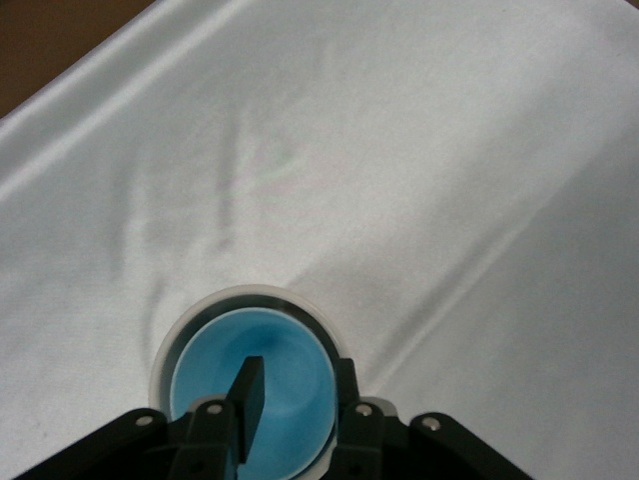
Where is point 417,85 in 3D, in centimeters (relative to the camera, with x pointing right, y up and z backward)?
(7.4, 12.3, -29.9)

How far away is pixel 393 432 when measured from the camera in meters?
0.115

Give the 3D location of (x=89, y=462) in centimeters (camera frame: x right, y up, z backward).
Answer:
(-5.6, -5.2, -9.2)

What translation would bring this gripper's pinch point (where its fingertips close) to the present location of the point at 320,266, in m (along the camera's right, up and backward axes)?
(0.009, 0.047, -0.108)

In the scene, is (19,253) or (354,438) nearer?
(354,438)

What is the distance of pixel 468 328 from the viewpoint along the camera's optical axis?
0.848ft

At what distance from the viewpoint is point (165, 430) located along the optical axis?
0.110 metres

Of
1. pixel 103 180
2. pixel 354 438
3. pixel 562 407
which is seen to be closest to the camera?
pixel 354 438

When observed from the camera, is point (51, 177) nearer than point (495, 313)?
No

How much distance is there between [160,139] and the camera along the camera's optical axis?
0.299m

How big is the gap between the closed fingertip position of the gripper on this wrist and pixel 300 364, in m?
0.038

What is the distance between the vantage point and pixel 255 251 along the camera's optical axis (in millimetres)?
277

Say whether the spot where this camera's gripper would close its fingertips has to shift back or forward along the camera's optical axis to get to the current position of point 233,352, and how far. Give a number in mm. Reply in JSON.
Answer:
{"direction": "forward", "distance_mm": 39}

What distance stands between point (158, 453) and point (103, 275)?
0.687 feet

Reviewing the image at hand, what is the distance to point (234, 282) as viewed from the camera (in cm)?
27.3

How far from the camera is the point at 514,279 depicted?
0.264 metres

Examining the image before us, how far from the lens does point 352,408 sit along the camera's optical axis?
119mm

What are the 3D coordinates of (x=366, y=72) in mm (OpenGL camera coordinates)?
(35, 135, -303)

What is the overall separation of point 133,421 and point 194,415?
0.65 inches

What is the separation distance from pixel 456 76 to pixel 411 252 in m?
0.145

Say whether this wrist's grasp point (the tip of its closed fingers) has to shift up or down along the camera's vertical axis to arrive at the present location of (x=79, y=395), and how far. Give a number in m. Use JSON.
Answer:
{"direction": "down", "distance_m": 0.040}

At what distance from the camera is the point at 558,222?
0.271 meters

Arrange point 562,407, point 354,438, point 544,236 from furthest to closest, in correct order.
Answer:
1. point 544,236
2. point 562,407
3. point 354,438

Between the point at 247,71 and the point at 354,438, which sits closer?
the point at 354,438

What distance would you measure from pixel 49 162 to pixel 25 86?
7.5 cm

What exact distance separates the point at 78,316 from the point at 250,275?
125mm

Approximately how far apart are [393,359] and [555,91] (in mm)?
235
